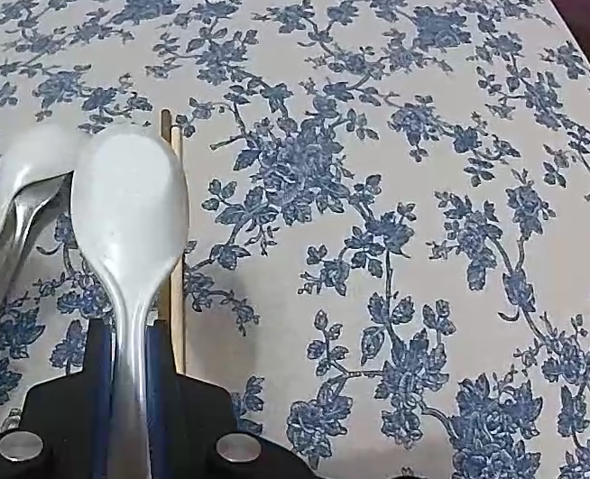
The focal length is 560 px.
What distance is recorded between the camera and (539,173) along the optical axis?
320mm

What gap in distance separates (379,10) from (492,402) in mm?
310

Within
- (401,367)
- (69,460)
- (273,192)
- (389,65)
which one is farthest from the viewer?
(389,65)

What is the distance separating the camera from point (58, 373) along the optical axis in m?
0.218

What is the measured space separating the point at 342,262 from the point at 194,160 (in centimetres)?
10.1

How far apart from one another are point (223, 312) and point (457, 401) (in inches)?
4.45

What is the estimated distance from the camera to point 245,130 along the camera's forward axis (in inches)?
12.54

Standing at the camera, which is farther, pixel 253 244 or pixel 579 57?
pixel 579 57

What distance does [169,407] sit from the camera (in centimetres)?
9.2

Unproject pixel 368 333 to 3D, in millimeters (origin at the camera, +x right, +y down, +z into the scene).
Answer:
(34, 42, 247)

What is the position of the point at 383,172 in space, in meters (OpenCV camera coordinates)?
(0.051, -0.036, 0.307)

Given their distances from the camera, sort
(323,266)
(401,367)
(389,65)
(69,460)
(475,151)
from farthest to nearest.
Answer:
1. (389,65)
2. (475,151)
3. (323,266)
4. (401,367)
5. (69,460)

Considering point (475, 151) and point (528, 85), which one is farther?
point (528, 85)

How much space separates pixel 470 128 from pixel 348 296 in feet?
0.496

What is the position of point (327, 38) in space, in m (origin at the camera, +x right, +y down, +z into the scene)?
(0.028, -0.142, 0.384)

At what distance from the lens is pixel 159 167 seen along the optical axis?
0.501 ft

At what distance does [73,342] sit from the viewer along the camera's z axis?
0.229 m

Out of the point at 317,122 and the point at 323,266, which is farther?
the point at 317,122

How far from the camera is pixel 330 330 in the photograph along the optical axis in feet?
0.806

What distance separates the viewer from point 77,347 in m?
0.227

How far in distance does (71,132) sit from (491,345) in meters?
0.248

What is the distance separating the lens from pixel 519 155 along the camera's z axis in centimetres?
32.6

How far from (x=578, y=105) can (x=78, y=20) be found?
0.389m
